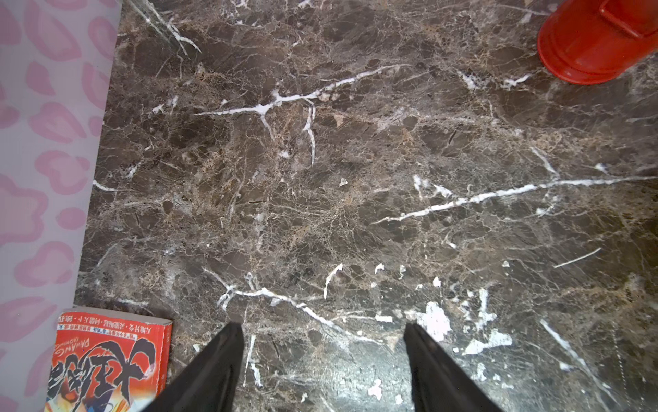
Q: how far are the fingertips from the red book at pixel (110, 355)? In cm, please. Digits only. 33.9
